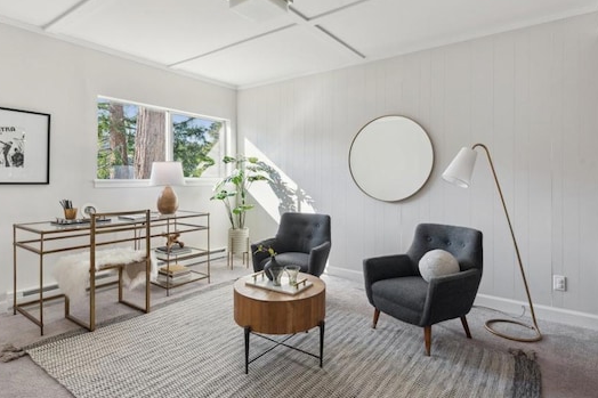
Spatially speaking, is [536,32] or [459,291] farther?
[536,32]

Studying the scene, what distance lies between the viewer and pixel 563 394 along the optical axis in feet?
6.68

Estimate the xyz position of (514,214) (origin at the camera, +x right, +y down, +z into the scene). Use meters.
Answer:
(1.94, 0.14, 3.20)

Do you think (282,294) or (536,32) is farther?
(536,32)

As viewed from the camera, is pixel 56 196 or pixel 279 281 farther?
pixel 56 196

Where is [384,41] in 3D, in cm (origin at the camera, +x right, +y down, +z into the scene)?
(86, -160, 350)

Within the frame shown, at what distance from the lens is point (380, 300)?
2.70m

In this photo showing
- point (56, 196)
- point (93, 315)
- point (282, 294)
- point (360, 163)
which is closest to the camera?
point (282, 294)

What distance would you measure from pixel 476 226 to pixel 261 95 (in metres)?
3.25

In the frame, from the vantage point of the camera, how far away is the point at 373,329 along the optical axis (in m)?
2.83

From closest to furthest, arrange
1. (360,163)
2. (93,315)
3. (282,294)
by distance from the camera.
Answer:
(282,294)
(93,315)
(360,163)

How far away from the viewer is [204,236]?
4.80 m

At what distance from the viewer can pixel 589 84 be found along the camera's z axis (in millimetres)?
2846

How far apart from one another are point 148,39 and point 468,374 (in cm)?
386

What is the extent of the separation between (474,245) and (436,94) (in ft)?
5.38

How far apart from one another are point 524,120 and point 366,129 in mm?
1502

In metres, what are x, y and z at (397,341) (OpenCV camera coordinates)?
(0.72, 1.04, 2.62)

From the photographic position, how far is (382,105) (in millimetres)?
3887

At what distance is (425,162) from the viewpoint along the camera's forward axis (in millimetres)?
3607

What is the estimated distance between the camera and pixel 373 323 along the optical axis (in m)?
2.85

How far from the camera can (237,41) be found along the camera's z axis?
3488mm

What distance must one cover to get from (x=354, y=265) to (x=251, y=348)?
6.49ft

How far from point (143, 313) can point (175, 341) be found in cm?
69
